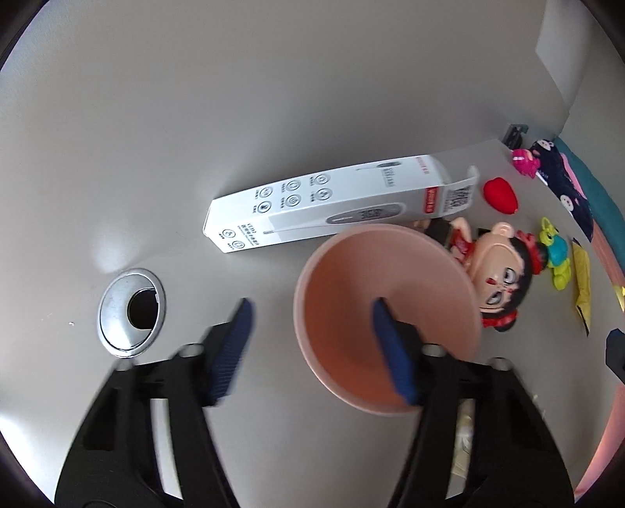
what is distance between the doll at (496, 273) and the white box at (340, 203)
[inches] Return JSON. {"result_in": 4.1}
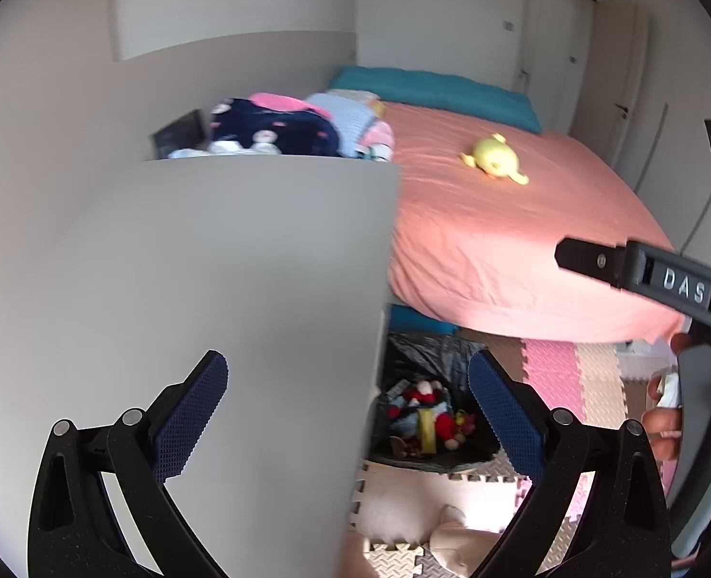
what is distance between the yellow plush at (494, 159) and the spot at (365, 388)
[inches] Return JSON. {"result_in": 41.3}
